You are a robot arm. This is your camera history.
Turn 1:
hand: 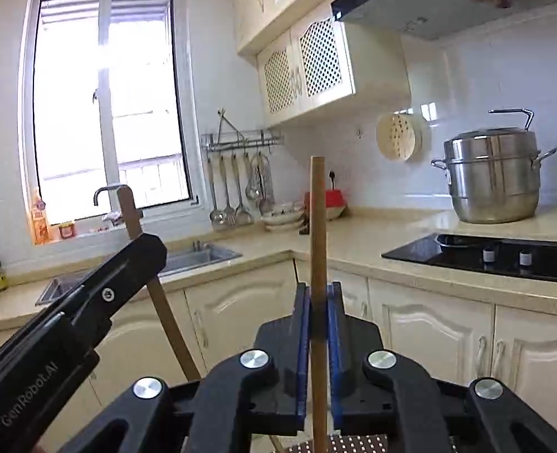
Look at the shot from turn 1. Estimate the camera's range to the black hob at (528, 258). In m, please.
0.59 m
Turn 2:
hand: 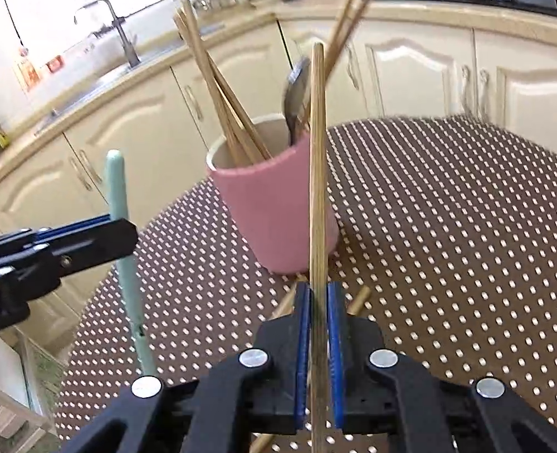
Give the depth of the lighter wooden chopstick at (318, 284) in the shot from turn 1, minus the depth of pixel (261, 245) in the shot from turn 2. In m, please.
-0.16 m
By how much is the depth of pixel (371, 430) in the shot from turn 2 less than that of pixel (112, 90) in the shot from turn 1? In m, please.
1.49 m
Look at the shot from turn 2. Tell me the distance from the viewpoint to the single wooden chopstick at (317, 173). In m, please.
0.14 m
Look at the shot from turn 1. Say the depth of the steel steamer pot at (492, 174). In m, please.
0.74 m
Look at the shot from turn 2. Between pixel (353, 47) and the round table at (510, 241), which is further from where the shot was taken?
Pixel (353, 47)
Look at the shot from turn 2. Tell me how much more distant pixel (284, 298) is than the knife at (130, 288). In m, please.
0.11 m
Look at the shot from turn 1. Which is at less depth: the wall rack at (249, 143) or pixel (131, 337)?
Pixel (131, 337)
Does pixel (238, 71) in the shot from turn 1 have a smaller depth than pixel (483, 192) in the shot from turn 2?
No
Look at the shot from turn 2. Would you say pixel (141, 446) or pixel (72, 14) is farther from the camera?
Pixel (72, 14)
